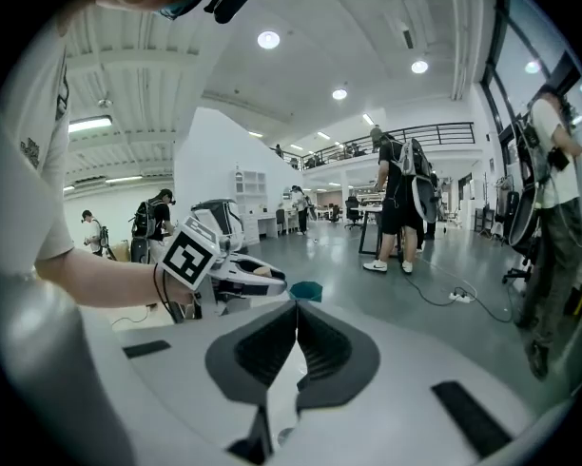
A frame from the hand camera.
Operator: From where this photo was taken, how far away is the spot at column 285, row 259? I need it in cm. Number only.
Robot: 244.3
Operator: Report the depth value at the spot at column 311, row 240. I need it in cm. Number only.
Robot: 371.4
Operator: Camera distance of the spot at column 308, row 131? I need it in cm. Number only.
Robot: 696.5
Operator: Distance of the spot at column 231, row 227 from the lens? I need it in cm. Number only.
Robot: 251.0
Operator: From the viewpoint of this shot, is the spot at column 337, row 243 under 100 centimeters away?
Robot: no
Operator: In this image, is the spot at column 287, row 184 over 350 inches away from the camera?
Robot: no
